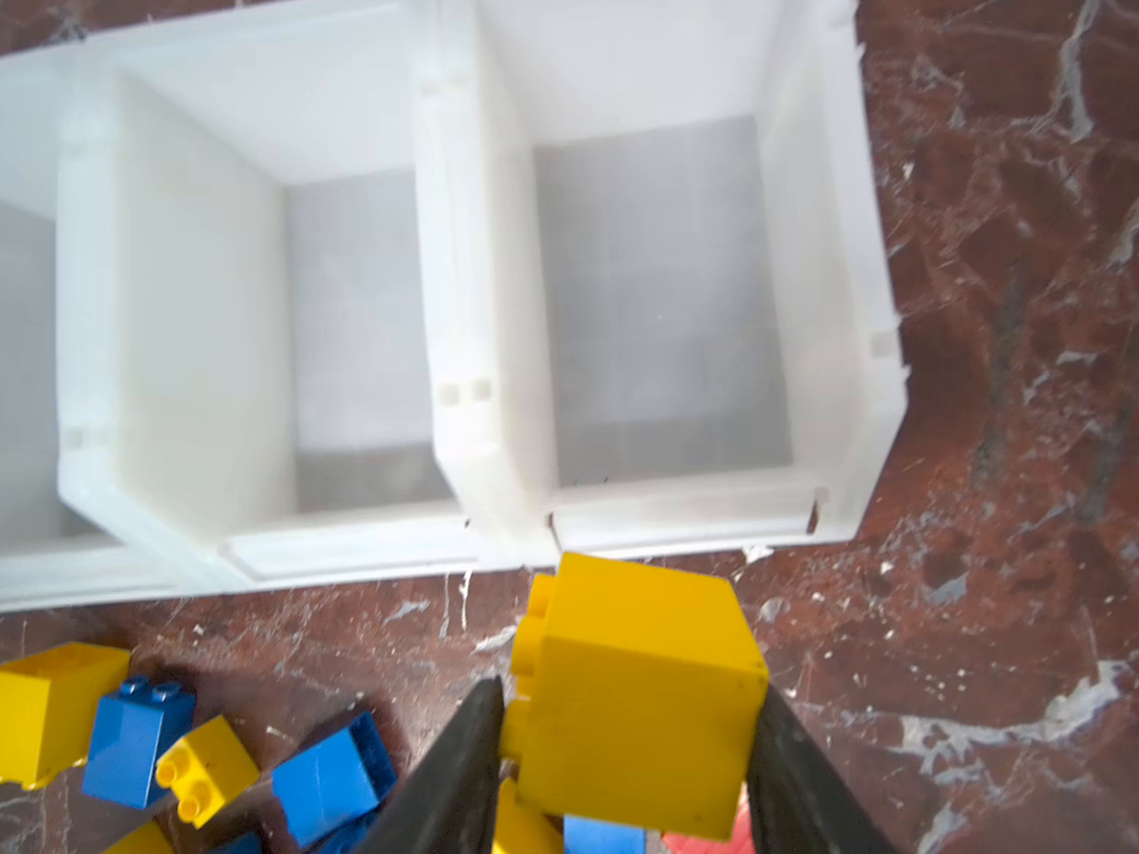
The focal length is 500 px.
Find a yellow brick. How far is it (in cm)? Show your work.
Position in the image: (205, 767)
Edges: (181, 738), (226, 803)
Span in pixels = √((226 - 181)² + (803 - 738)²) = 79 px
Physical span ≈ 3.2 cm
Depth = focal length × physical span / span in pixels = 500 × 3.2 / 79 = 20.3 cm
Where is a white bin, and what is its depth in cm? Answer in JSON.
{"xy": [670, 379], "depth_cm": 21.4}
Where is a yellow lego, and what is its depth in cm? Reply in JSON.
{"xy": [39, 697], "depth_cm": 20.2}
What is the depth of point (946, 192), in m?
0.213
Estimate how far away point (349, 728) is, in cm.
20.6
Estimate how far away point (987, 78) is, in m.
0.214
